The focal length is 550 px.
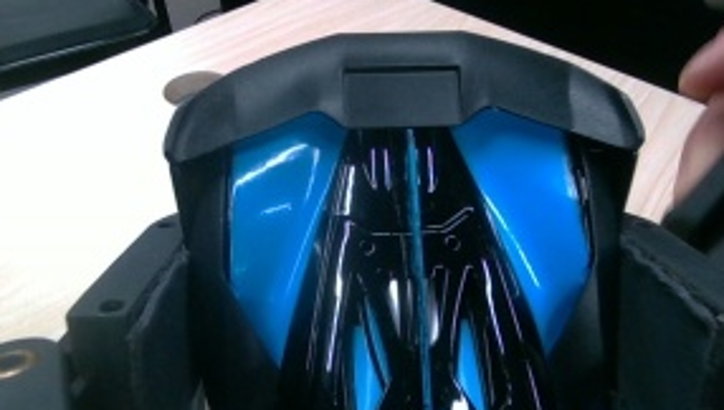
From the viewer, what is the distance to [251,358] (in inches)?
3.10

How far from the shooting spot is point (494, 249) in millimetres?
81

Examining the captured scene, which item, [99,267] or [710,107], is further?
[99,267]

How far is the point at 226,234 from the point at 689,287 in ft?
0.199

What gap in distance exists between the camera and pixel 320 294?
79 millimetres

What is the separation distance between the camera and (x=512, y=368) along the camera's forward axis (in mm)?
78

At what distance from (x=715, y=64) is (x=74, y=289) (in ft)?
0.888

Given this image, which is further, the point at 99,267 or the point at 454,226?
the point at 99,267

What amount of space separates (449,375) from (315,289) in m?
0.022

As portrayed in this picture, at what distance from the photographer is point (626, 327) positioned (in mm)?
81

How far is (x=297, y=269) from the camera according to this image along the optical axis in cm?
8.0

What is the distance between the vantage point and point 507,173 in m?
0.083

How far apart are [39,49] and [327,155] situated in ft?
3.250

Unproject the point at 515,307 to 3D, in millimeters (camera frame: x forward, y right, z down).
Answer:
(80, 22, 15)

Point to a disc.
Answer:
(193, 89)

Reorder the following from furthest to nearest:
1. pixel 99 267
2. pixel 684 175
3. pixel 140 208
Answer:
pixel 140 208 > pixel 99 267 > pixel 684 175

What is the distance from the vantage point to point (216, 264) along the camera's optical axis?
0.266 ft

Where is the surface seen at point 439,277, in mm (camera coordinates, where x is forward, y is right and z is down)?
(80, 11, 10)
